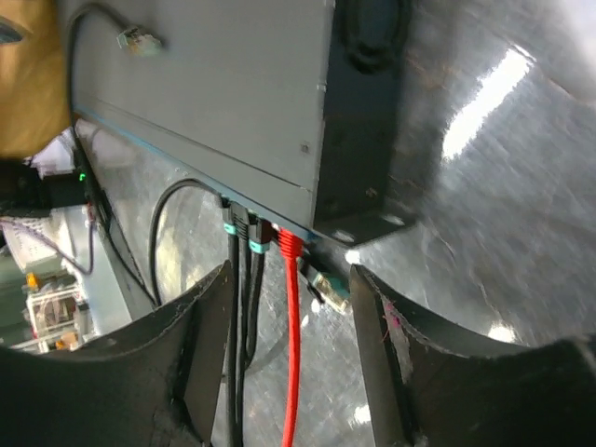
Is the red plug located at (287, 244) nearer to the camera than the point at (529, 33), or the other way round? point at (529, 33)
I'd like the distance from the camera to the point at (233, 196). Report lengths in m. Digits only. 0.176
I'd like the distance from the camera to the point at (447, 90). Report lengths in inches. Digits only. 5.1
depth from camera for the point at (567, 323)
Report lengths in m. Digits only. 0.115
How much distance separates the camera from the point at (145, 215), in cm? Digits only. 43.0
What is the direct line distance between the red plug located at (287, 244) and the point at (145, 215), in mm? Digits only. 300
